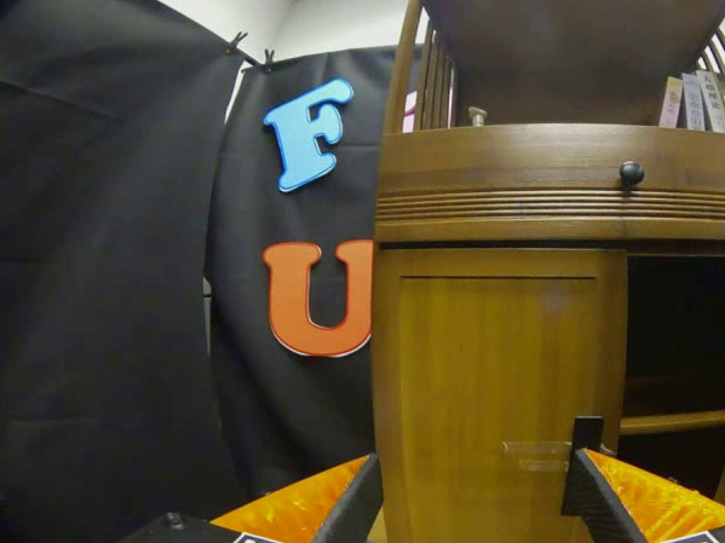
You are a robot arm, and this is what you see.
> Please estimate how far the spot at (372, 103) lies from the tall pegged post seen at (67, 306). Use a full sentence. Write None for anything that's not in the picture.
None
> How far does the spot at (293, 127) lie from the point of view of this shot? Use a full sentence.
The camera is separated from the spot at (293, 127) by 961 mm.
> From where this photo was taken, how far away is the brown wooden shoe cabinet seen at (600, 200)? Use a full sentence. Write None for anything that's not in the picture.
From the viewpoint of this photo, the brown wooden shoe cabinet seen at (600, 200) is 313 mm away.
